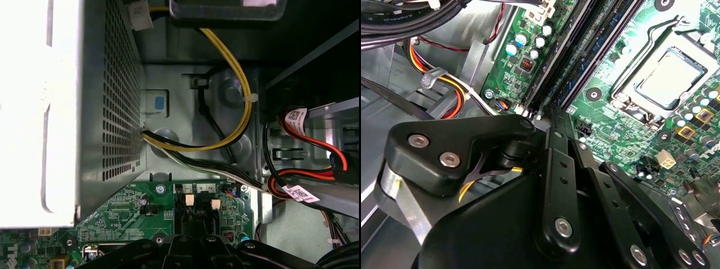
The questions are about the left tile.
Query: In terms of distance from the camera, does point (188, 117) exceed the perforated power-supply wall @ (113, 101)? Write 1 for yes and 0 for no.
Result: 1
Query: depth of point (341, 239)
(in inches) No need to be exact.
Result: 6 inches.
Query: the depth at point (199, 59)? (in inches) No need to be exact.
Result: 8 inches.
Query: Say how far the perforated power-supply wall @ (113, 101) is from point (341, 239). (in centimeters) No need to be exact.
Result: 18 centimeters.
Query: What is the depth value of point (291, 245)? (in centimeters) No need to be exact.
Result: 21 centimeters.
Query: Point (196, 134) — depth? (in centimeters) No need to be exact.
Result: 21 centimeters.
